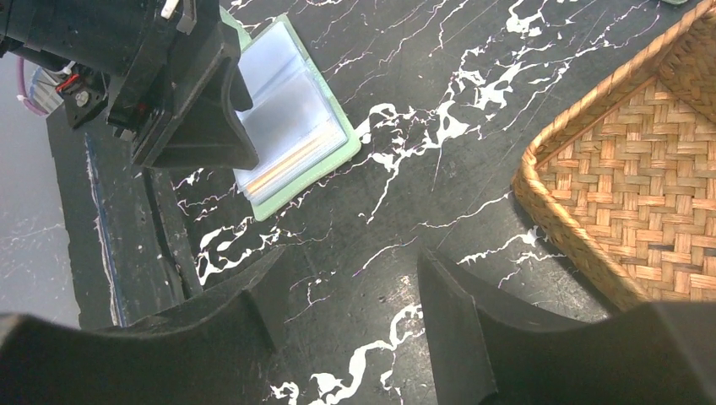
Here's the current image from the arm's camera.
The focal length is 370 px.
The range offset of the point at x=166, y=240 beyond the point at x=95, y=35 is 0.17 m.
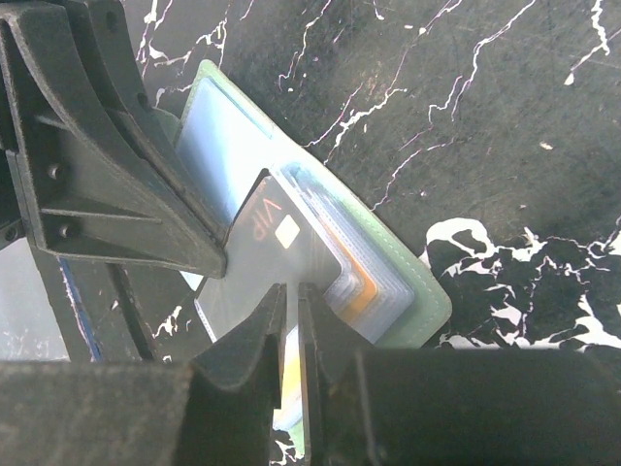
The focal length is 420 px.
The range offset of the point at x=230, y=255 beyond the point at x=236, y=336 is 0.09 m.
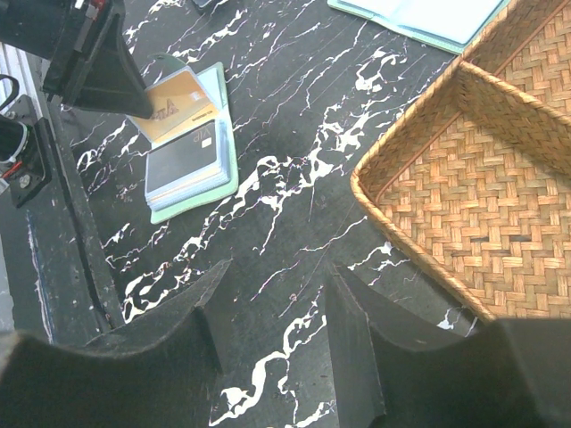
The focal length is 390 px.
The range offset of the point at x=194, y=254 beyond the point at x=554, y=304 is 0.13 m.
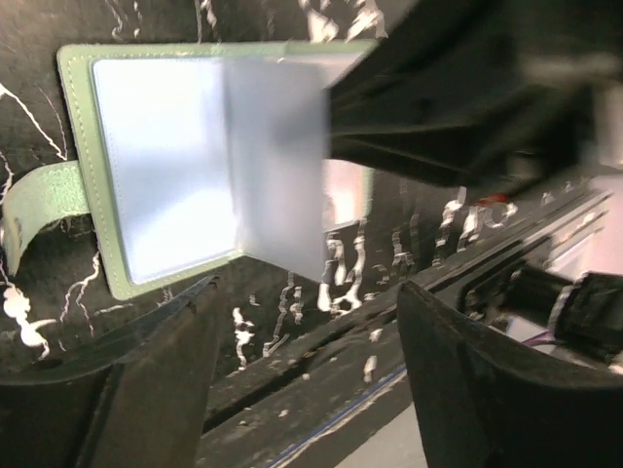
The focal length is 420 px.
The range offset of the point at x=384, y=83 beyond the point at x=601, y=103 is 0.04 m.
